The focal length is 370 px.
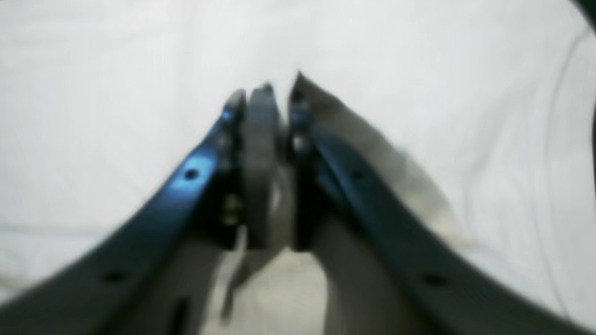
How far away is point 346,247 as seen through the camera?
79mm

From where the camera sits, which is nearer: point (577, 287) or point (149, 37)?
point (577, 287)

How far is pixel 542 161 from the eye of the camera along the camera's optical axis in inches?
8.09

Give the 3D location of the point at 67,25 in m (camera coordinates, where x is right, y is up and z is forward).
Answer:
(-0.221, 0.137, 0.333)

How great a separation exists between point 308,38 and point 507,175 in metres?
0.154

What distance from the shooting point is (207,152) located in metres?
0.089

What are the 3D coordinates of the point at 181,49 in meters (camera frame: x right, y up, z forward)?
(-0.095, 0.096, 0.291)

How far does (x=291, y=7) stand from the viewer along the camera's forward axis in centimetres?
27.4

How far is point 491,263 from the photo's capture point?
0.201 meters

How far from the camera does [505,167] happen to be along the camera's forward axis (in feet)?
0.690

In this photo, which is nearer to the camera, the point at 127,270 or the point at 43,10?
the point at 127,270

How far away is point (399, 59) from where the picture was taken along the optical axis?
24.2cm

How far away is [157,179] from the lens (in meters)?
0.268

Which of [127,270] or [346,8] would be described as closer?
[127,270]

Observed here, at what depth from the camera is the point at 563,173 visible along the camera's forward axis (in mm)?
202

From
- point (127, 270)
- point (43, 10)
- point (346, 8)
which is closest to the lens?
point (127, 270)

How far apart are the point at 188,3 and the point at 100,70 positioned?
0.097m

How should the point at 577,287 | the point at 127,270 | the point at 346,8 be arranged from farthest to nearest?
the point at 346,8
the point at 577,287
the point at 127,270

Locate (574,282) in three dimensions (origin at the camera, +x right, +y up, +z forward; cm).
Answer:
(13.3, -5.5, 19.0)

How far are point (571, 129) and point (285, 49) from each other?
0.587 feet

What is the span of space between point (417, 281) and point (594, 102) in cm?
21.1

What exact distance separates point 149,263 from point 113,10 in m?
0.340

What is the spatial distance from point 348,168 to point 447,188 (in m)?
0.148
